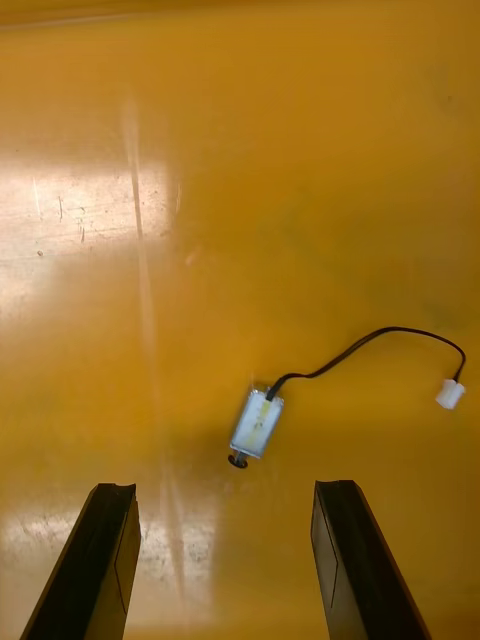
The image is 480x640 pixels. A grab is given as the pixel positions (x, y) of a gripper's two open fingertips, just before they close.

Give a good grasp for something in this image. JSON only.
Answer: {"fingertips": [[207, 396], [302, 432]]}

